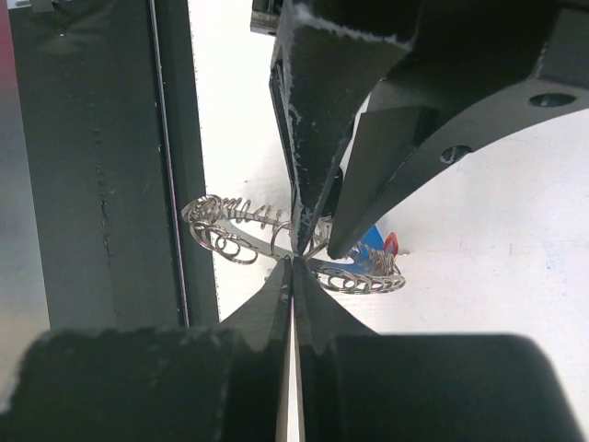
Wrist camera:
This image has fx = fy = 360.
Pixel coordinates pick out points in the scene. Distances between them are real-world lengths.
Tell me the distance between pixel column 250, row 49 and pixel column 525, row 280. Approximately 12.5 inches.
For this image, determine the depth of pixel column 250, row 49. Approximately 12.4 inches.
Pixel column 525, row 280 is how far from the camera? Approximately 12.4 inches.
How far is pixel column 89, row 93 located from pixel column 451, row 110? Approximately 13.3 inches.
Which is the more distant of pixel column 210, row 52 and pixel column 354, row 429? Pixel column 210, row 52.
